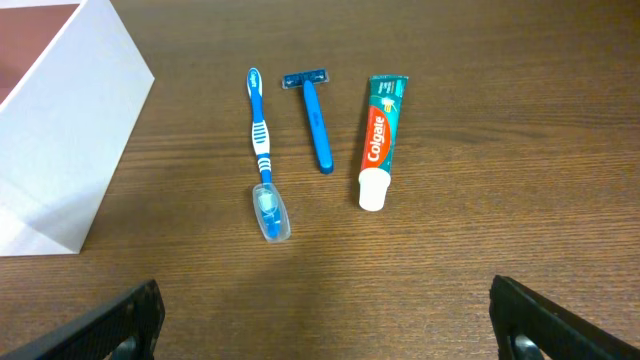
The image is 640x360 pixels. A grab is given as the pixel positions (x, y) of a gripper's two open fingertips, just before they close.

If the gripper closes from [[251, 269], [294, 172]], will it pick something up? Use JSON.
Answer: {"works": true}

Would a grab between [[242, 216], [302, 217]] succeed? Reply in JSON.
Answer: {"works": true}

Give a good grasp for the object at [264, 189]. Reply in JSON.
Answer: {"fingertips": [[243, 225], [301, 206]]}

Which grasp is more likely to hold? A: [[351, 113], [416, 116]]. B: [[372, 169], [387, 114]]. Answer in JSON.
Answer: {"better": "A", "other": "too_narrow"}

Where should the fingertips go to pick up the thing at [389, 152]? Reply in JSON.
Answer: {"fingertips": [[353, 132], [409, 138]]}

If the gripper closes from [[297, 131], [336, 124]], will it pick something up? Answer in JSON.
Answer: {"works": true}

